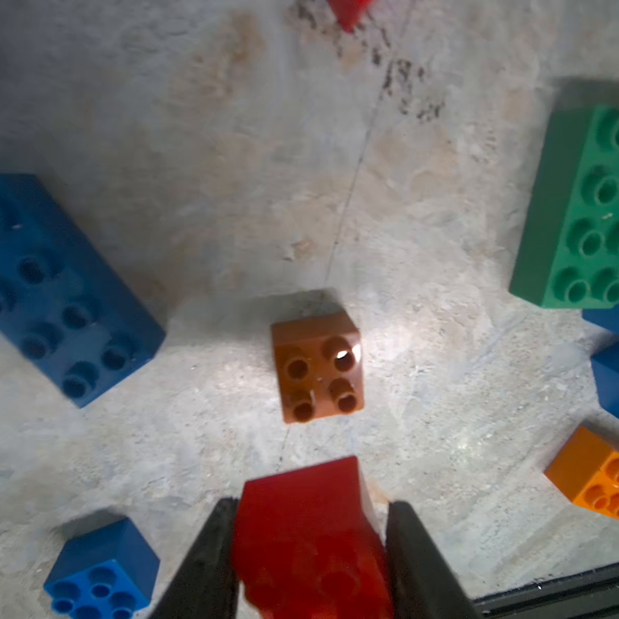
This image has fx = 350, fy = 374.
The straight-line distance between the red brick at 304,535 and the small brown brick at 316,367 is 5.3 centimeters.
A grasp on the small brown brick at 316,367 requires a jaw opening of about 3.0 centimeters.
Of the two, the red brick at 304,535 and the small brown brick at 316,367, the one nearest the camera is the red brick.
